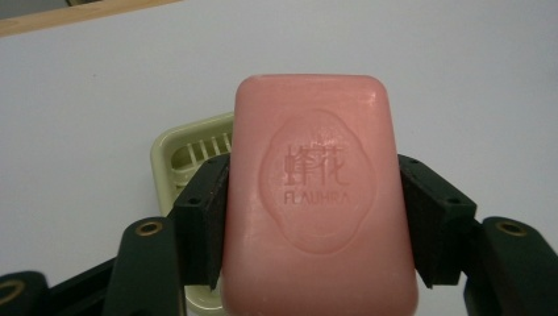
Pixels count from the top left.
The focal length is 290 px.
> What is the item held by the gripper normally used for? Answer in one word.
Washing
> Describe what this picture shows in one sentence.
A black gripper holds a pink bar of soap above a white surface, with a pale green slatted dish partly hidden behind it.
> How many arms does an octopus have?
An octopus has eight arms.
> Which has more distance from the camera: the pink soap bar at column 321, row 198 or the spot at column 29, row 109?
The spot at column 29, row 109
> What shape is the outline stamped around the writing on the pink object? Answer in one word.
Oval
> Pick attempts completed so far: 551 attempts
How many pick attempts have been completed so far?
So far, 551 attempts have been completed.
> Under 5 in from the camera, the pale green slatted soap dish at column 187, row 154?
Nope
